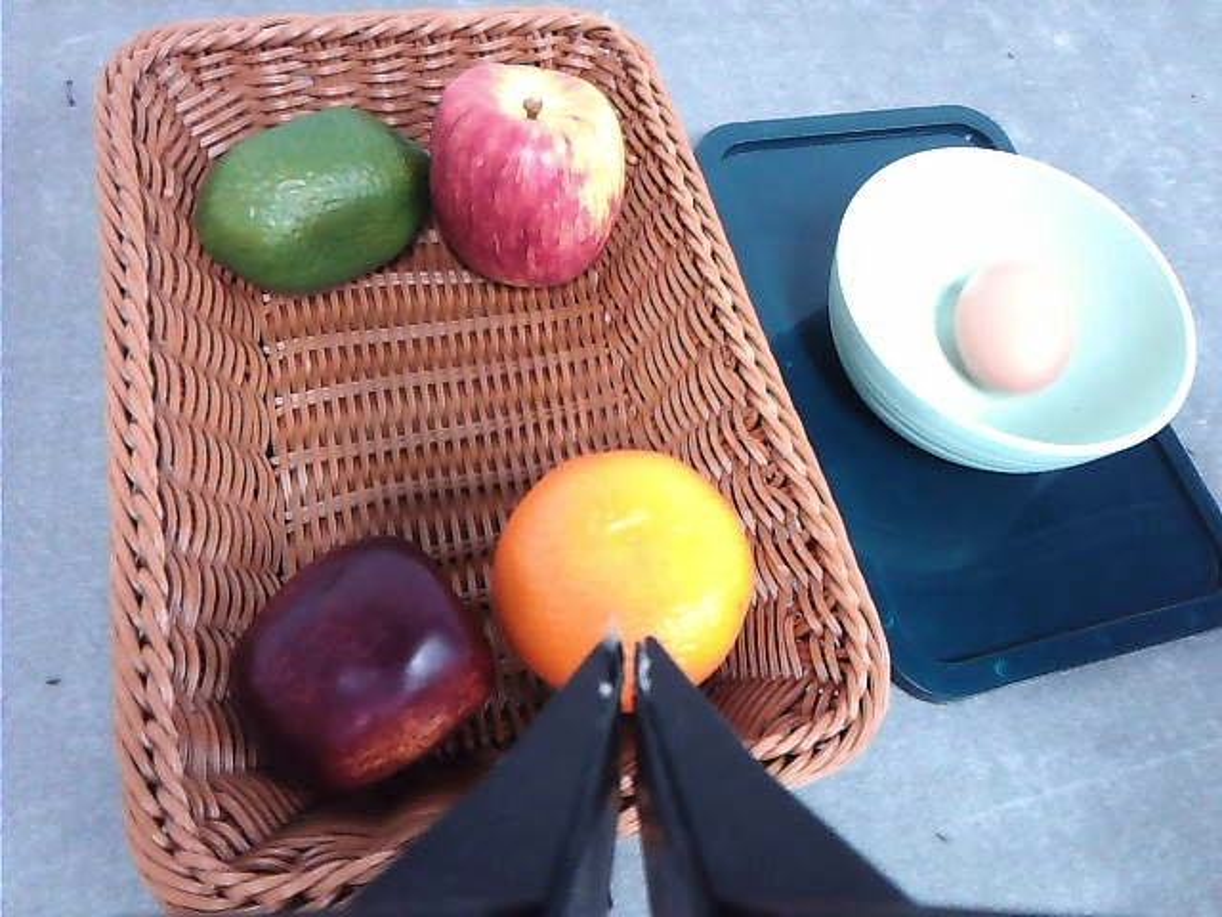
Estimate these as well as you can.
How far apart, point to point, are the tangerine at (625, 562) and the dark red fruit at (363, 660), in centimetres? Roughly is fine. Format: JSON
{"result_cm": 7}
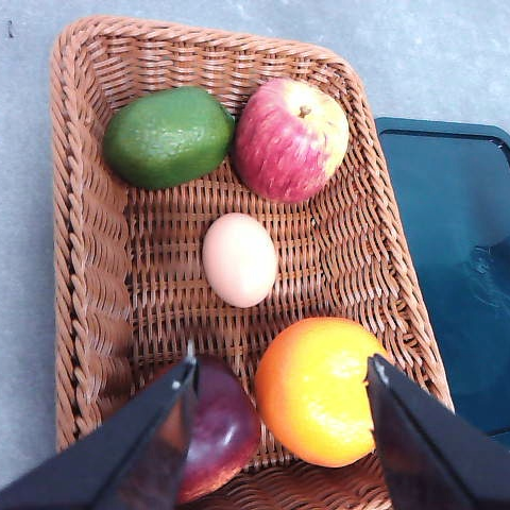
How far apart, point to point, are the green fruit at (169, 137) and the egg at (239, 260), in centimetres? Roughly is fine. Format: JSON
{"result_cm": 8}
